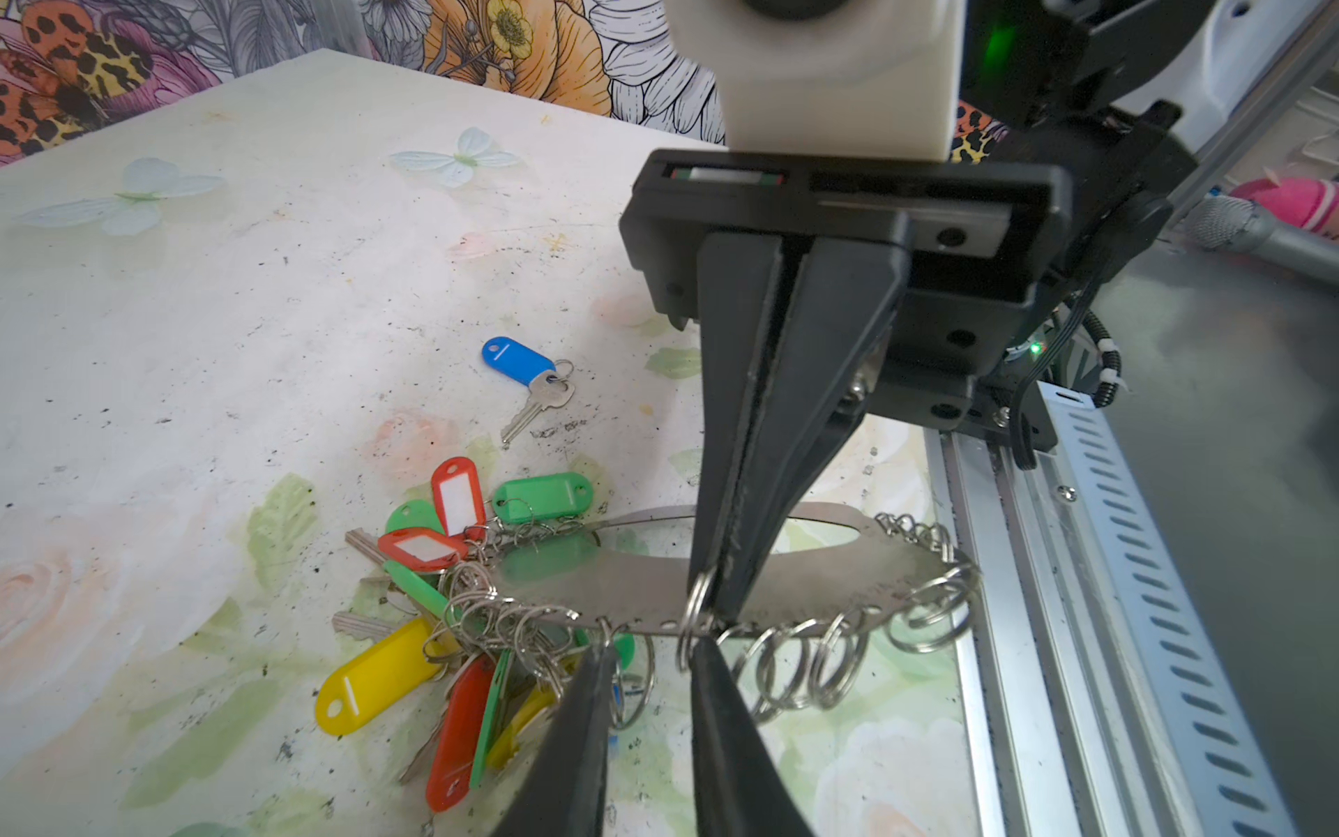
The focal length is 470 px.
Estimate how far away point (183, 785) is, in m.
0.159
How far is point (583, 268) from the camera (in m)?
0.365
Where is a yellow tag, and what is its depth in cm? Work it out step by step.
Position in the image: (388, 669)
Endpoints: (360, 655), (394, 702)
Apparent size = √((394 - 360)² + (702 - 655)²) = 58 px
Real size ≈ 2.1 cm
Distance = focal length × real size / apparent size = 470 × 2.1 / 58 = 17.0 cm
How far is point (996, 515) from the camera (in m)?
0.268
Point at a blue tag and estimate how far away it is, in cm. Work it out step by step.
Position in the image: (518, 361)
Endpoints: (484, 344), (541, 374)
Apparent size = √((541 - 484)² + (374 - 344)²) = 64 px
Real size ≈ 4.2 cm
Distance = focal length × real size / apparent size = 470 × 4.2 / 64 = 30.8 cm
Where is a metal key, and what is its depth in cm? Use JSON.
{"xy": [551, 390], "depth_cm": 28.4}
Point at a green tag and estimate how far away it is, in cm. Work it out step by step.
Position in the image: (541, 498)
Endpoints: (493, 505), (593, 490)
Apparent size = √((593 - 493)² + (505 - 490)²) = 101 px
Real size ≈ 4.8 cm
Distance = focal length × real size / apparent size = 470 × 4.8 / 101 = 22.3 cm
